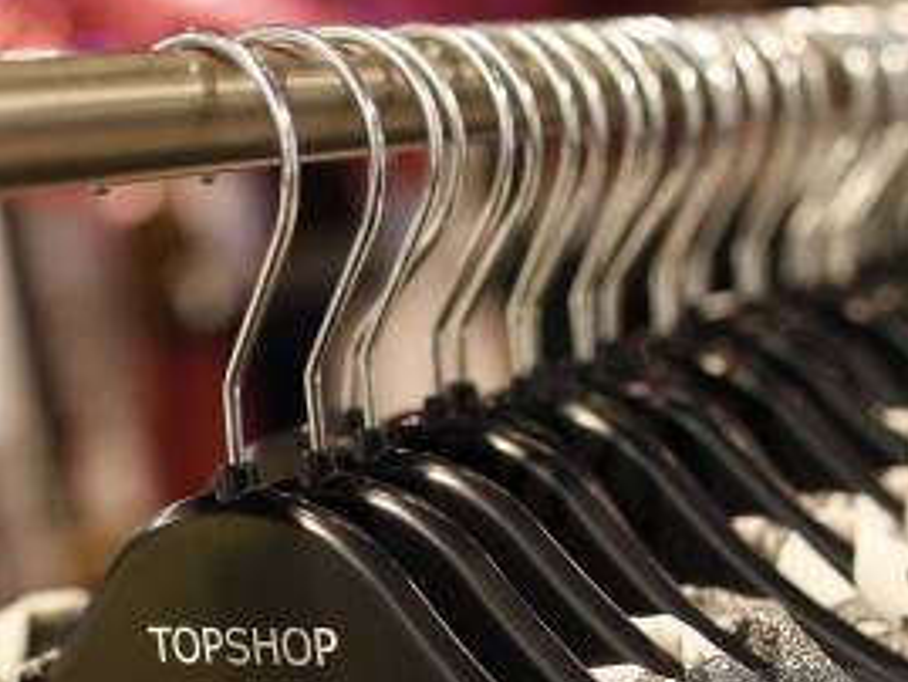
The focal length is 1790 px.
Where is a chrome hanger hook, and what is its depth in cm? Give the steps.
Pixel: (275, 238)
Edge pixels: (244, 460), (251, 48)
Apparent span = sqrt((251 - 244)^2 + (460 - 48)^2) = 412 px
Physical span: about 9.8 cm
Distance from the camera = focal length * physical span / apparent span = 1790 * 9.8 / 412 = 42.6 cm
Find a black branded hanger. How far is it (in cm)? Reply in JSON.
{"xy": [288, 582], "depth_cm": 41.8}
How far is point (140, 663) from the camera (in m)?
0.44
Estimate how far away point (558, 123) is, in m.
0.52
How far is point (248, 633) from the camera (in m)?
0.42
